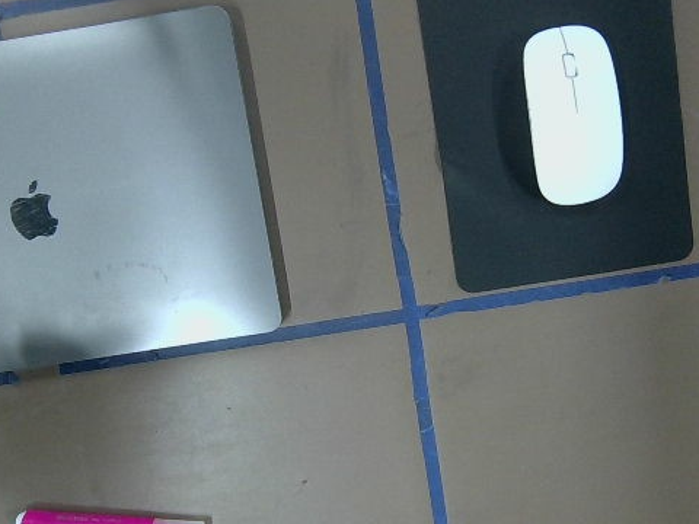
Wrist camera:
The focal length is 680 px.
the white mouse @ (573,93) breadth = 58 mm
